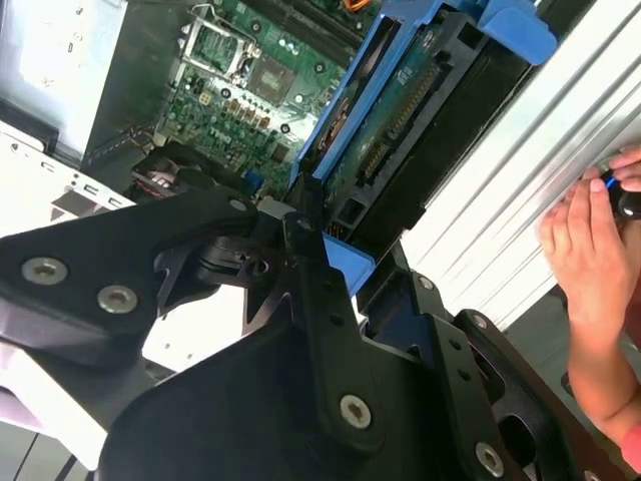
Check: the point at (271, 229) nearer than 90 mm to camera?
no

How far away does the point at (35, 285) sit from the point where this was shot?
about 64 mm

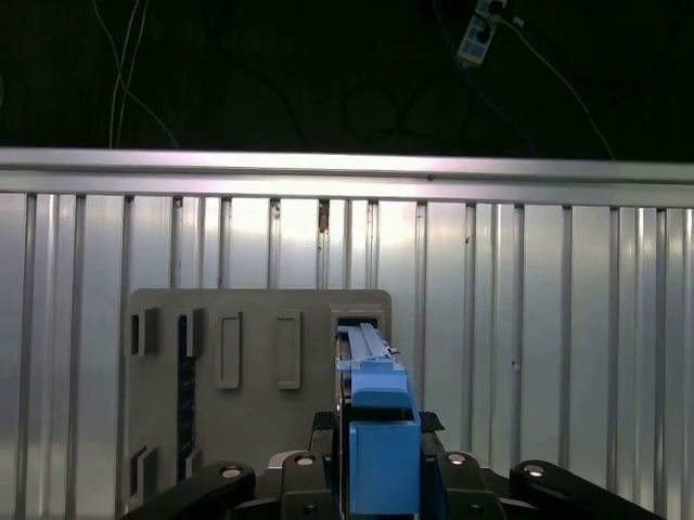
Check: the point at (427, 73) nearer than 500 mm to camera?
no

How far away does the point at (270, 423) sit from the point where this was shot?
about 334 mm

